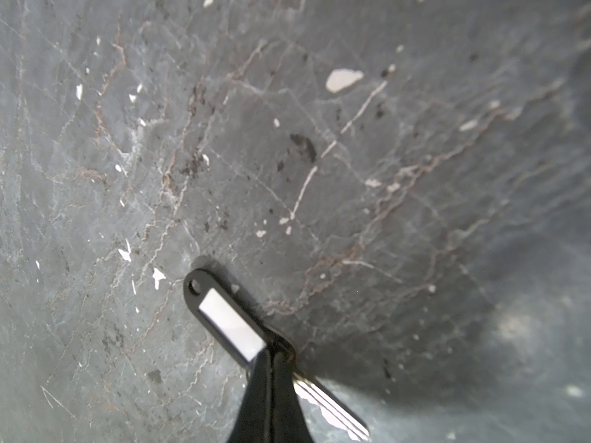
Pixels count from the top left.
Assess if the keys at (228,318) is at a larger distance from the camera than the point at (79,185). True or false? false
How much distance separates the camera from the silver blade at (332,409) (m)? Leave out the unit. 0.094
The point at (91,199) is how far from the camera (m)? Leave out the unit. 0.122
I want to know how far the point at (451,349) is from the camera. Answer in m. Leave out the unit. 0.074
